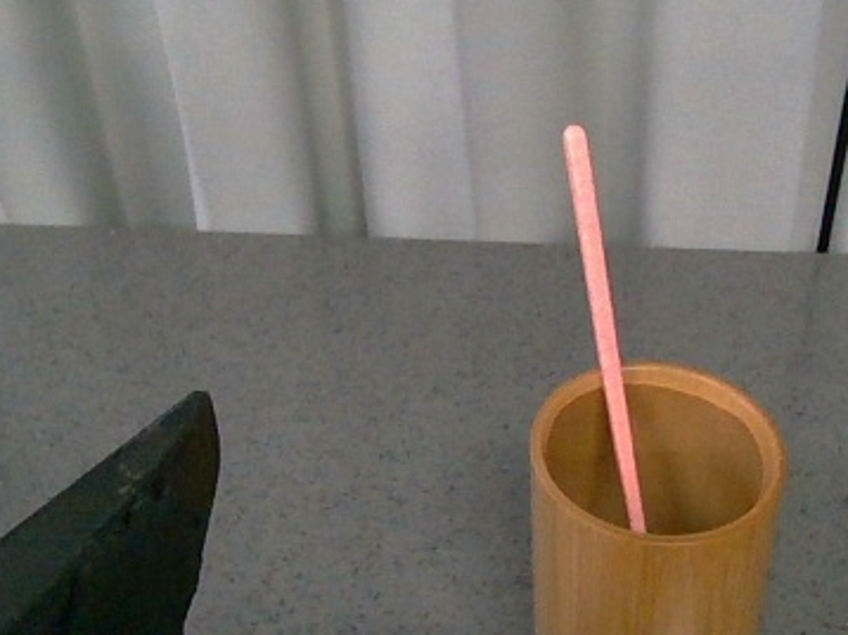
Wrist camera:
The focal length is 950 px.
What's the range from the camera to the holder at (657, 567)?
27.7 cm.

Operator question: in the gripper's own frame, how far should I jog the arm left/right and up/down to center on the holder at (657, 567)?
3.5 cm to the right, 16.0 cm down.

